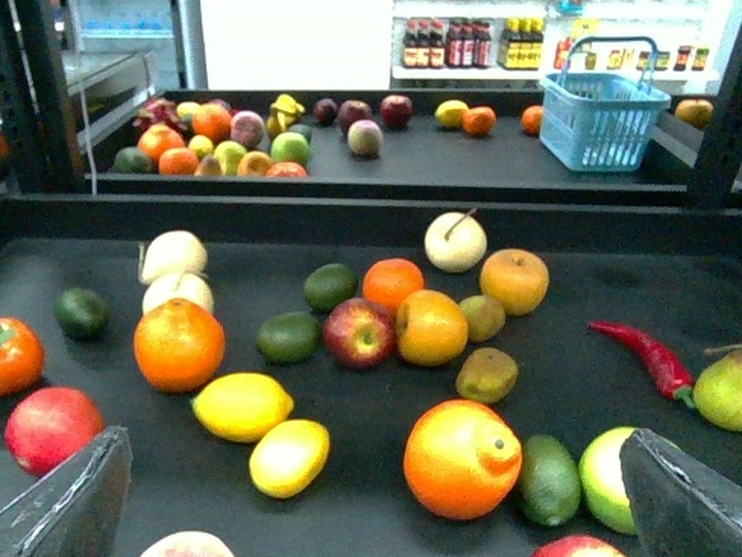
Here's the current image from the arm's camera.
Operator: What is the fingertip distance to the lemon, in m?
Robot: 0.450
